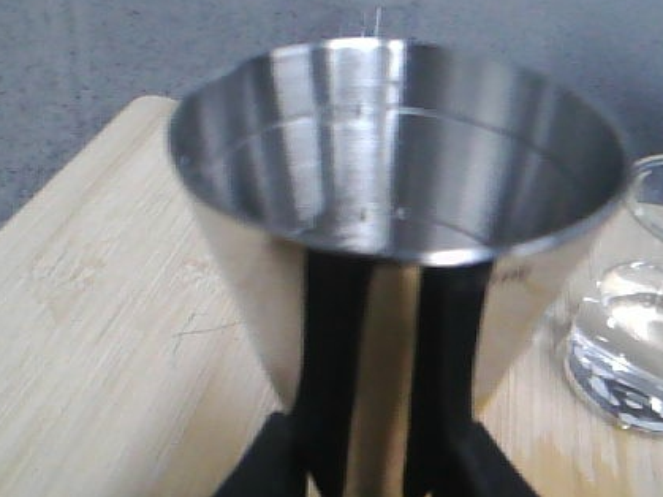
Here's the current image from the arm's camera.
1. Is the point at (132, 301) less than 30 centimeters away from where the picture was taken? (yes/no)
Yes
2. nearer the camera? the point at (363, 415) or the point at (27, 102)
The point at (363, 415)
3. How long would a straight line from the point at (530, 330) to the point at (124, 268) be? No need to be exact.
18 centimeters
